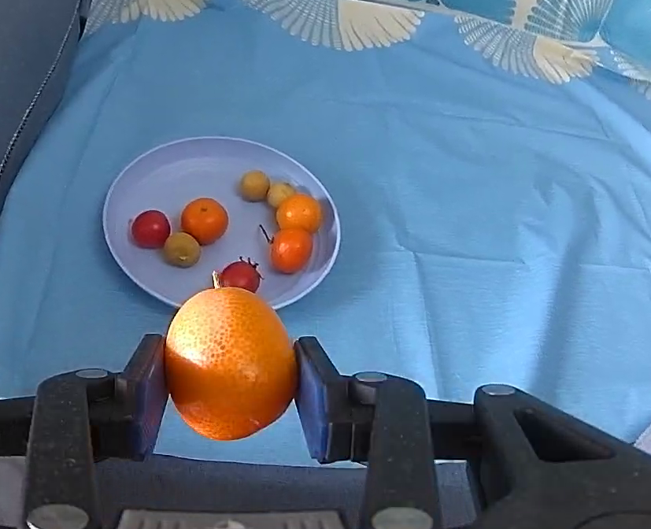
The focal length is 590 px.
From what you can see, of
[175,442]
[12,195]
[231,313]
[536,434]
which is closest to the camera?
[536,434]

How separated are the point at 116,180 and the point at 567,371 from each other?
0.425m

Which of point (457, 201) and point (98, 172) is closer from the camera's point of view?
point (98, 172)

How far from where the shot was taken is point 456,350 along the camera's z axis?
45.9 cm

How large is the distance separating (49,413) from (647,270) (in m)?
0.611

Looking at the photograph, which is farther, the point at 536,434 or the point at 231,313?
the point at 231,313

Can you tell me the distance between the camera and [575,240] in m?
0.562

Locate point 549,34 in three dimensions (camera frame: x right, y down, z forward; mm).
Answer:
(356, -340, 806)

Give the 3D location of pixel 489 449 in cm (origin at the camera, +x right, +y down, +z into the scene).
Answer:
(2.6, 2.9, 8.6)

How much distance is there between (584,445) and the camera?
8.4 centimetres

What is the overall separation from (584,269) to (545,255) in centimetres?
4.6

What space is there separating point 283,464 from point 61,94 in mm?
432

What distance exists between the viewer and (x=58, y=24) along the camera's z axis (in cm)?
54.3

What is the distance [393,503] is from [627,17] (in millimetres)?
957

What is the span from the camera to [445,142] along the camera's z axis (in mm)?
618

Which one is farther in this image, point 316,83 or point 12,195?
point 316,83

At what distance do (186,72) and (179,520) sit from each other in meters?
0.610

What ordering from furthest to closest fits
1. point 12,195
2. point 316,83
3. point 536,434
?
point 316,83
point 12,195
point 536,434

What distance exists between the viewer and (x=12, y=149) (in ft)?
1.472

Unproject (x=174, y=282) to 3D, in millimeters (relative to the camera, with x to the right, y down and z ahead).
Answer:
(-114, 15, 435)

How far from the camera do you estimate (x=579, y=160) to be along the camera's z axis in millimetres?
646

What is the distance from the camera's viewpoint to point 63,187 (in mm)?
461

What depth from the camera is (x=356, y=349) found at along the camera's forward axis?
0.445 m
